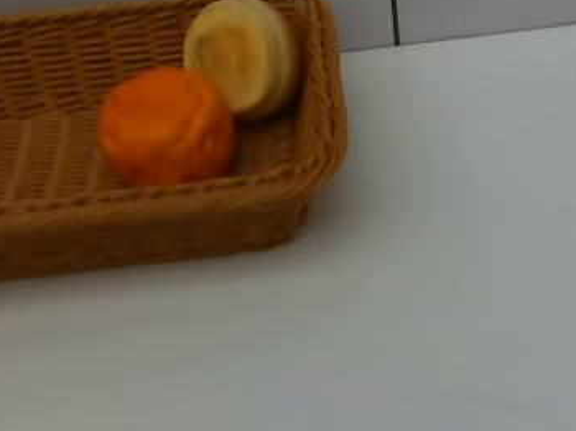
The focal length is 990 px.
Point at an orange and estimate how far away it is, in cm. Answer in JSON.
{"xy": [165, 127], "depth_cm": 52.7}
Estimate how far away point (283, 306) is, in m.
0.518
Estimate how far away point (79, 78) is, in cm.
62.4
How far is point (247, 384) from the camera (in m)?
0.482
